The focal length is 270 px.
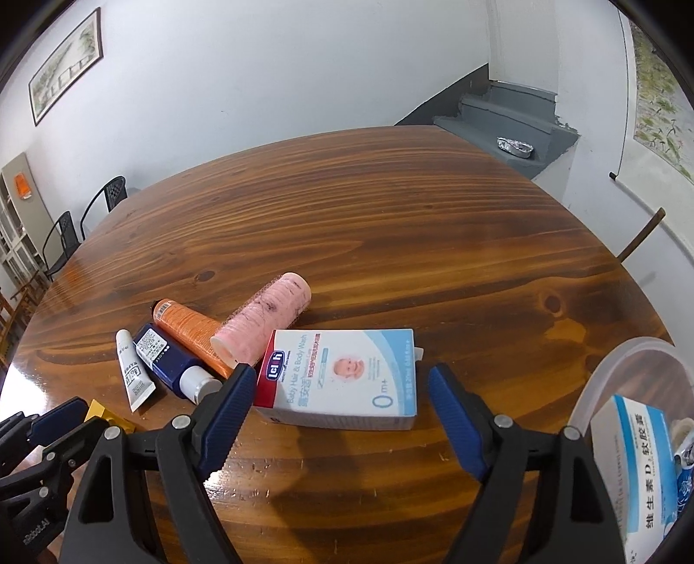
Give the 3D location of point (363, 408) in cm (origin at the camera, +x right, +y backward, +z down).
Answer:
(1.0, -10.7, 4.7)

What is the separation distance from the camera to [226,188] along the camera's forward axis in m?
0.392

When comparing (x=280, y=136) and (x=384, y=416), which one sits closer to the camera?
(x=384, y=416)

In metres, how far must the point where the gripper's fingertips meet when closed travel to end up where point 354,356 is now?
0.011

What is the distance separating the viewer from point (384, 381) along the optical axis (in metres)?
0.114

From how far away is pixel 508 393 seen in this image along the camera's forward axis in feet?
0.397

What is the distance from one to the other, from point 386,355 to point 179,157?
2.053m

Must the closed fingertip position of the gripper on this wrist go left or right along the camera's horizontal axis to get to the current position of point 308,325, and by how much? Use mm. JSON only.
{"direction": "left", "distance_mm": 22}

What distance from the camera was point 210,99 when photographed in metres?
1.215

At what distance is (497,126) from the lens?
3.524 feet

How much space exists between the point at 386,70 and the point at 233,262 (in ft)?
5.701

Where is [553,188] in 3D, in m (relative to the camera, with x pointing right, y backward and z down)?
(1.028, -0.907, -0.530)

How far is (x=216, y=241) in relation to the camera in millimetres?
270

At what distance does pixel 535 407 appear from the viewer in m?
0.111

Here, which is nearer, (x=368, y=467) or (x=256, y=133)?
(x=368, y=467)

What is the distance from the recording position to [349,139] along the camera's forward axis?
0.501 meters

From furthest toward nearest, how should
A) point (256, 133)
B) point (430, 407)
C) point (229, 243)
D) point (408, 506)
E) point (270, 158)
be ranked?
point (256, 133) > point (270, 158) > point (229, 243) > point (430, 407) > point (408, 506)

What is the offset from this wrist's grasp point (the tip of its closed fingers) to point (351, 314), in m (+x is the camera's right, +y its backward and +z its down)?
(0.005, -0.047, -0.026)

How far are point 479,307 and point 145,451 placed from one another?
0.636 ft

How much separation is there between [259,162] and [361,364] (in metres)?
0.491

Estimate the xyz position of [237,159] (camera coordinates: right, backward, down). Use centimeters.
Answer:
(-24.6, -53.6, -32.7)

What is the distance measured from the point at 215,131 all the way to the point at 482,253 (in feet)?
6.117

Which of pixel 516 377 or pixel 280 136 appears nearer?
pixel 516 377

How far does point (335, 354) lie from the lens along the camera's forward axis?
12.7cm

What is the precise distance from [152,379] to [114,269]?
25.1 cm

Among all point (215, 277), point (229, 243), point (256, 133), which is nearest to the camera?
point (215, 277)

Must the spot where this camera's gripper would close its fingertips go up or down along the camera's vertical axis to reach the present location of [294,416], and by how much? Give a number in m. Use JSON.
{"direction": "down", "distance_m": 0.019}
